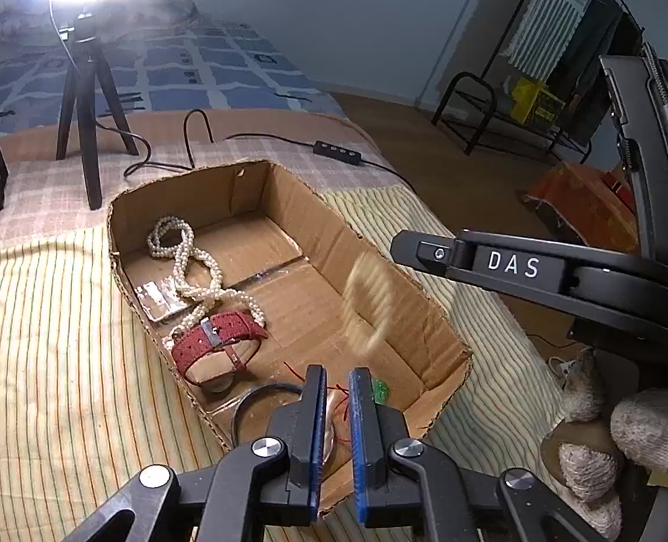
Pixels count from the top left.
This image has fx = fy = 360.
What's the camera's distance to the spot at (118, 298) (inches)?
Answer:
9.8 inches, roughly.
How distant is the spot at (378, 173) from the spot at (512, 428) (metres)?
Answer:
That's roughly 0.384 metres.
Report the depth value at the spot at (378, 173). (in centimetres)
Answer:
The spot at (378, 173) sits about 51.4 centimetres away.
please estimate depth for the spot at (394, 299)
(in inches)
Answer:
About 11.2 inches.
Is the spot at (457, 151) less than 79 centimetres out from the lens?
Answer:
no
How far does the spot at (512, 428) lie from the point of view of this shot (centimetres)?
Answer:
I'd estimate 27.8 centimetres.
